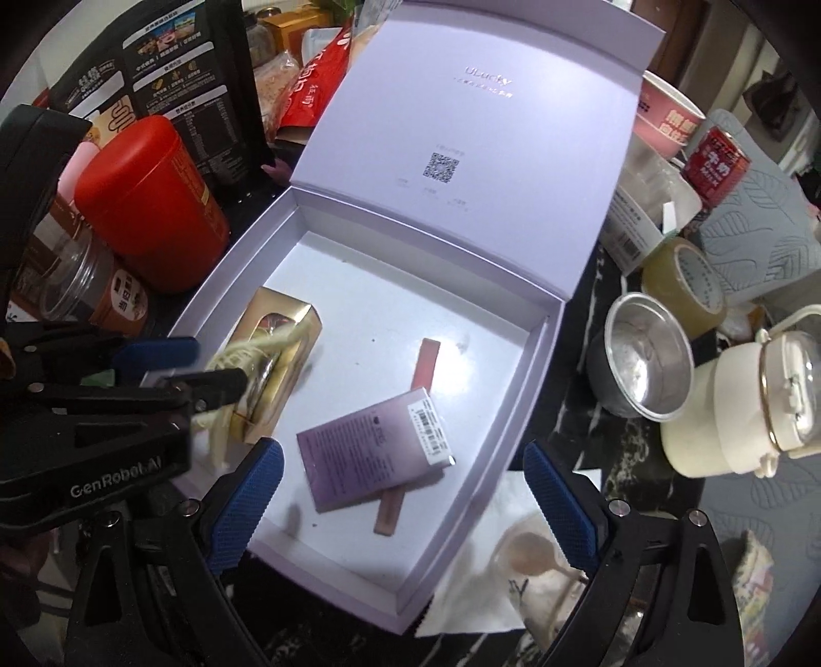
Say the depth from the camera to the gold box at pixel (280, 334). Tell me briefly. I'd estimate 0.188m.
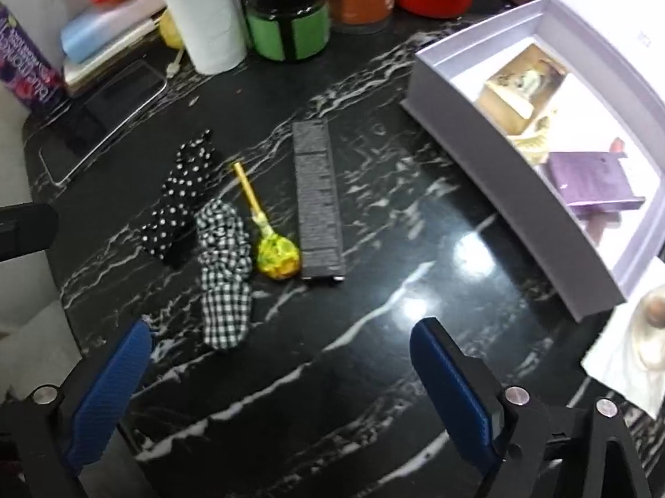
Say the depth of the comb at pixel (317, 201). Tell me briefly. I'd estimate 0.226m.
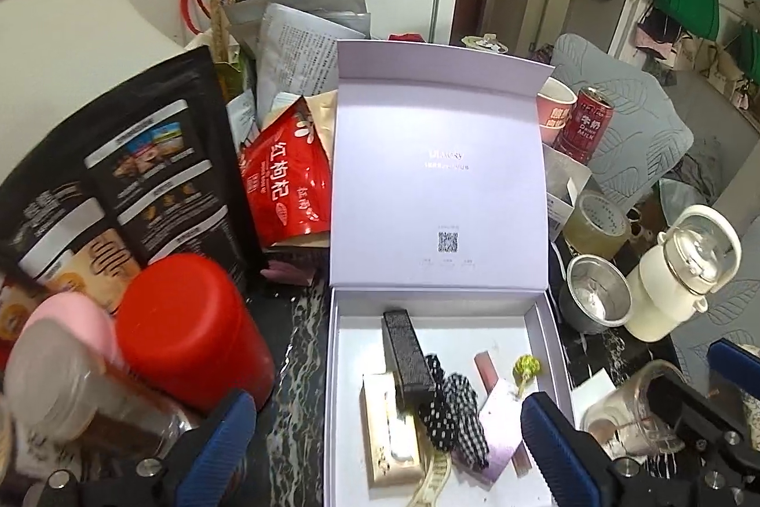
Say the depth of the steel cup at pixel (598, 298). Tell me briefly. I'd estimate 0.402m.
